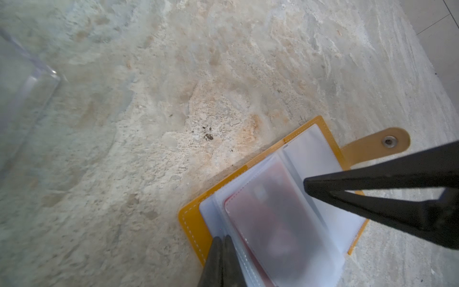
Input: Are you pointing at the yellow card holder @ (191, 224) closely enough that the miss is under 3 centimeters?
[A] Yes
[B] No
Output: A
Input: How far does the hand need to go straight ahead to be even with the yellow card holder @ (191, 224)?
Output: 0.8 centimeters
